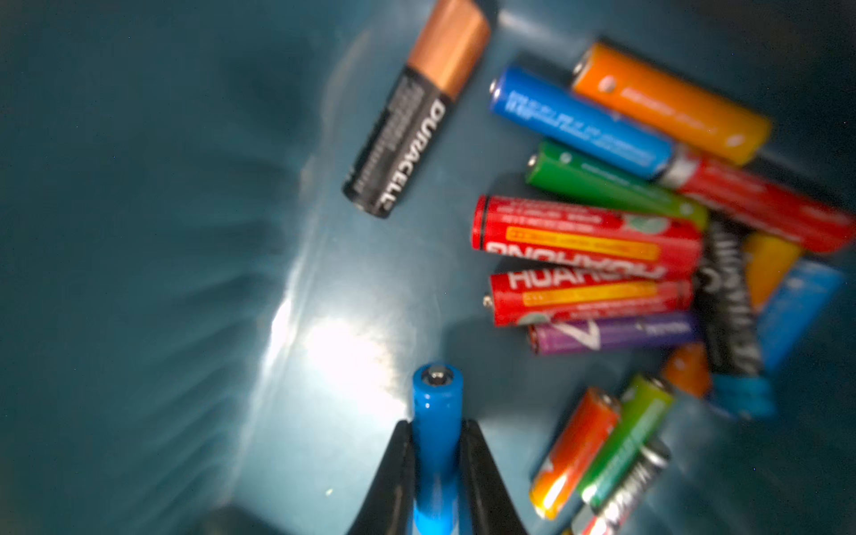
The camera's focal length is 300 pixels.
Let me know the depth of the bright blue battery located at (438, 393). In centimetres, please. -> The camera is separated from the bright blue battery located at (438, 393) by 7.8 cm.
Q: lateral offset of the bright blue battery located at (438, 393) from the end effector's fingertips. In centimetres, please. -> The off-center distance of the bright blue battery located at (438, 393) from the gripper centerline is 0.2 cm to the right.
